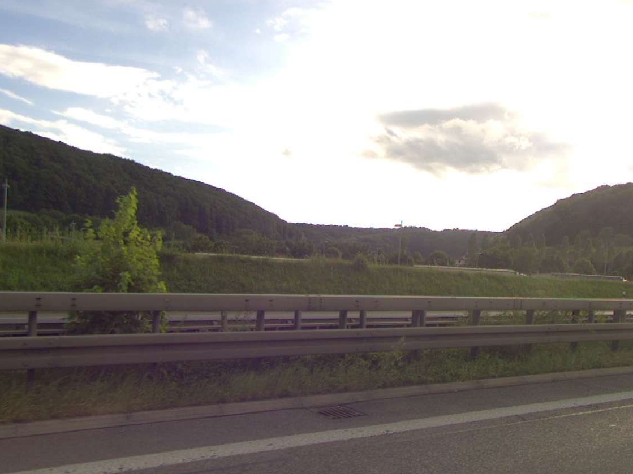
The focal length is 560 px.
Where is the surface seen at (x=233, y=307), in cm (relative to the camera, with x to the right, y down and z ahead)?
(-101, 82, 666)

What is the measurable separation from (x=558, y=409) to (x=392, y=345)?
2.16 metres

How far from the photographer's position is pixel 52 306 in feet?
18.4

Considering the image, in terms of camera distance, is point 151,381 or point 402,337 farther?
point 402,337

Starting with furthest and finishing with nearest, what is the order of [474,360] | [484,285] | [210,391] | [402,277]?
1. [484,285]
2. [402,277]
3. [474,360]
4. [210,391]

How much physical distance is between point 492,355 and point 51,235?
76.1ft

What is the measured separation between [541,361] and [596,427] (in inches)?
134

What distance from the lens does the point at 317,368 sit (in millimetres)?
7228

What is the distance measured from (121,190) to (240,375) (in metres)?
2.74

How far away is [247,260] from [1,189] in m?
15.0

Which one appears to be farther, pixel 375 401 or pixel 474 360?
pixel 474 360

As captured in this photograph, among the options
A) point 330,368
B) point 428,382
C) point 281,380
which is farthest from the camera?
point 428,382

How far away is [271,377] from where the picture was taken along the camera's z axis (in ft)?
22.0

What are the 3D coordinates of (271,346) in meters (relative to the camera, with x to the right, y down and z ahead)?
(-0.56, 1.28, 6.69)

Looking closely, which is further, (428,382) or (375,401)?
(428,382)

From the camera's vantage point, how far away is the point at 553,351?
32.0 feet

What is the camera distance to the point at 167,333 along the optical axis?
601 cm

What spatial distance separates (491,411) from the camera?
252 inches

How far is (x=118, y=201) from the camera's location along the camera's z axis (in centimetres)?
723

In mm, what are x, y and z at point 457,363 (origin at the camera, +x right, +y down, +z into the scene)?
(2106, 1818, 8280)

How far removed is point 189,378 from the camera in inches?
254

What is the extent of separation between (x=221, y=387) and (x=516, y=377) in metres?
4.69

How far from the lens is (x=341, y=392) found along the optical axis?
268 inches
